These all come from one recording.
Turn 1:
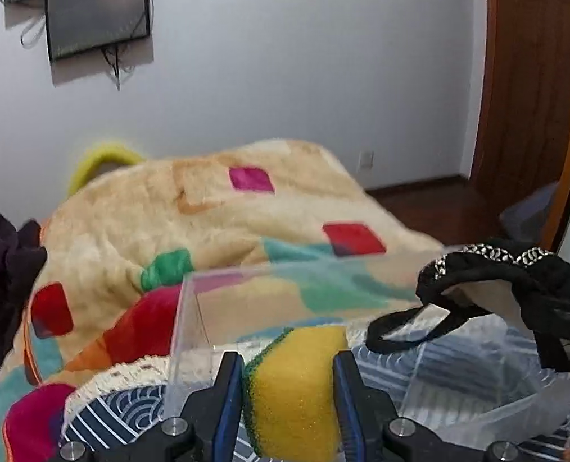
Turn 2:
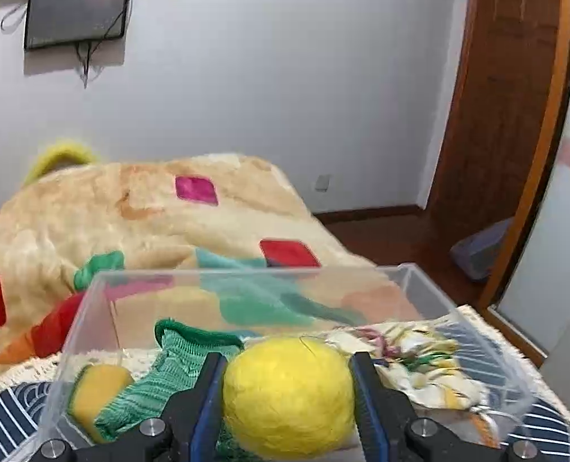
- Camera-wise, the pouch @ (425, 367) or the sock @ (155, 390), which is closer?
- The sock
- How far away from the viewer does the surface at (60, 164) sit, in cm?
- About 115.2 cm
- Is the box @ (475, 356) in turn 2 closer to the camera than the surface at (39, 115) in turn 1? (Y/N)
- Y
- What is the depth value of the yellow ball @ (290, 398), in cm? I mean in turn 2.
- About 9.5 cm
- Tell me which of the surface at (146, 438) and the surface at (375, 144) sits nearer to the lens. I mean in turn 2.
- The surface at (146, 438)
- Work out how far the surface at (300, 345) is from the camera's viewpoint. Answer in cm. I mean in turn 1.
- About 11.6 cm
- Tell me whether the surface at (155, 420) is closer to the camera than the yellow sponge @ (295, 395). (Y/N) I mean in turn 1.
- N
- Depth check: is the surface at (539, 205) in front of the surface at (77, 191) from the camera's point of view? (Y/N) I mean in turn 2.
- N
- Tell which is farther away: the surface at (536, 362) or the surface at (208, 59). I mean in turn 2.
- The surface at (208, 59)
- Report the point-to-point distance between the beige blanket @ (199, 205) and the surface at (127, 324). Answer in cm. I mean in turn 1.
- About 27.9 cm
